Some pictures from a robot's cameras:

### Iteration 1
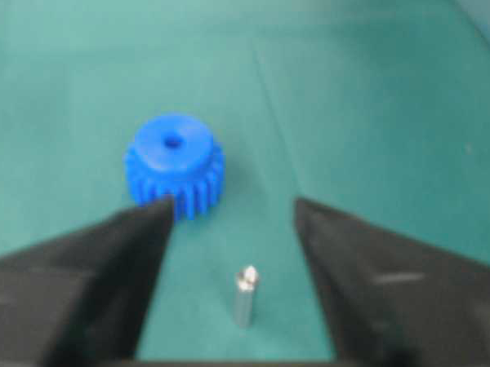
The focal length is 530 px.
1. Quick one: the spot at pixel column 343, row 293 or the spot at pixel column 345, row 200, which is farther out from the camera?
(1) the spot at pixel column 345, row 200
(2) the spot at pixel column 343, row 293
1
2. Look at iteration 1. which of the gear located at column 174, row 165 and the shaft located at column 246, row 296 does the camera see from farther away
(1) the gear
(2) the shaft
1
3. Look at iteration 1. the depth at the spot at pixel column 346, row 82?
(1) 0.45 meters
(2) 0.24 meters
1

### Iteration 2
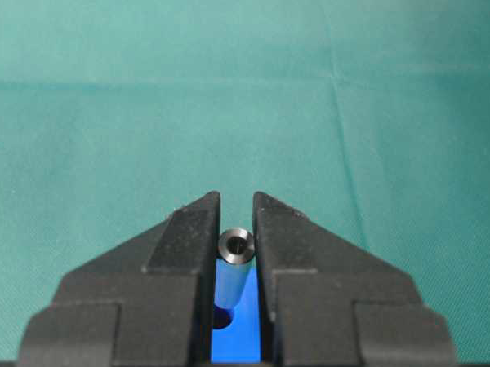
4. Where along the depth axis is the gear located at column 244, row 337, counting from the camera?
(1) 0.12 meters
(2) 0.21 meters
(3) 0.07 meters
2
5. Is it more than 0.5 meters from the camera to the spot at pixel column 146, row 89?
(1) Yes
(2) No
2

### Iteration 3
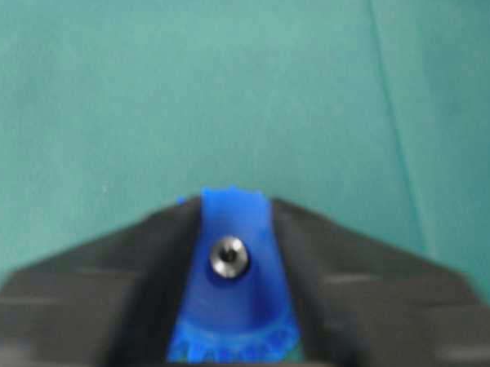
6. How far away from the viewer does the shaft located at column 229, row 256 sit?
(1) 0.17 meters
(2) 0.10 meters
1
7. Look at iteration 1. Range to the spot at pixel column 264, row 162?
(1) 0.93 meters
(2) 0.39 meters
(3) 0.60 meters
2
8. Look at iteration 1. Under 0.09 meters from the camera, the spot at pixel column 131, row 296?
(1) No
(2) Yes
1
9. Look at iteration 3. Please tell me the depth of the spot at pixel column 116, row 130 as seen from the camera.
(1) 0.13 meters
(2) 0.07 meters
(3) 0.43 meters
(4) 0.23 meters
4
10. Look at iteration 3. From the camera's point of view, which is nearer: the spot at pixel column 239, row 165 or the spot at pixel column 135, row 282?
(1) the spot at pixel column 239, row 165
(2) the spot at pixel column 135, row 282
2
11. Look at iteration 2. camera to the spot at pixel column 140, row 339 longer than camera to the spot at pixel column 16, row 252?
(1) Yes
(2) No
2
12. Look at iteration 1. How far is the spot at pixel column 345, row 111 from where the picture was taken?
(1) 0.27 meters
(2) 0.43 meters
2
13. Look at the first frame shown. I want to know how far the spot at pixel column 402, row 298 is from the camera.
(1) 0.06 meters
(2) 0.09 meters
2
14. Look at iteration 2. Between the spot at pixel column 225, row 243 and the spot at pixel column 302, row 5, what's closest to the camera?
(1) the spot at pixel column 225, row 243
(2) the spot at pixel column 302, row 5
1
